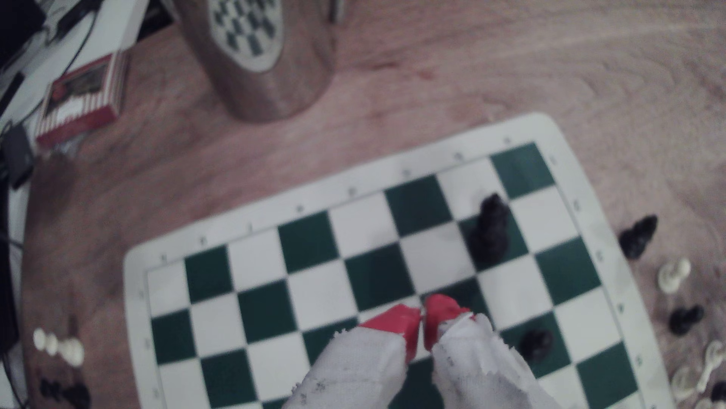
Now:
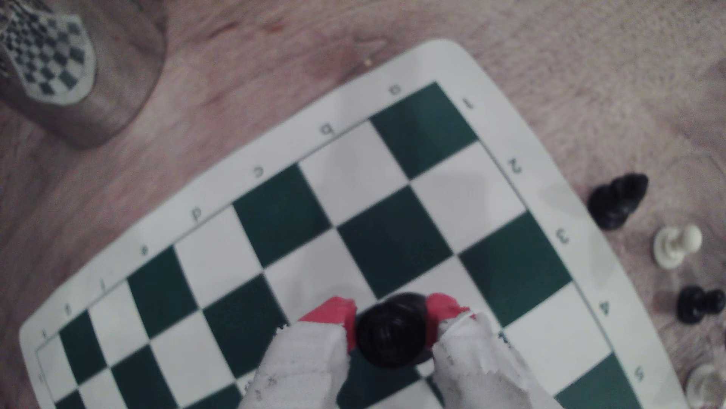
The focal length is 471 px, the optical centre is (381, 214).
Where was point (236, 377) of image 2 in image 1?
[359, 311]
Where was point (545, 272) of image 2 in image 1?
[585, 277]
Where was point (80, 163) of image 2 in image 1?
[240, 132]
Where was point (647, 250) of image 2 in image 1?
[653, 278]
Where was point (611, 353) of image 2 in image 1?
[621, 340]
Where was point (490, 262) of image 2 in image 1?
[551, 264]
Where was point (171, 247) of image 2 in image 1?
[324, 212]
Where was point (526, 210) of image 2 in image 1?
[579, 235]
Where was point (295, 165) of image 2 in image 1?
[433, 175]
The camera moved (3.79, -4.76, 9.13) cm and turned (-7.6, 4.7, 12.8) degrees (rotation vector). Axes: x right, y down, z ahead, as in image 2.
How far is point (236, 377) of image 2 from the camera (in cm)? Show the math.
Match in image 1: (359, 311)
Lens distortion: too large to triangulate
Estimated depth: about 18.9 cm
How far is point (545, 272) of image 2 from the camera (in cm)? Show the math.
Match in image 1: (585, 277)
Lens distortion: too large to triangulate
Estimated depth: about 18.3 cm
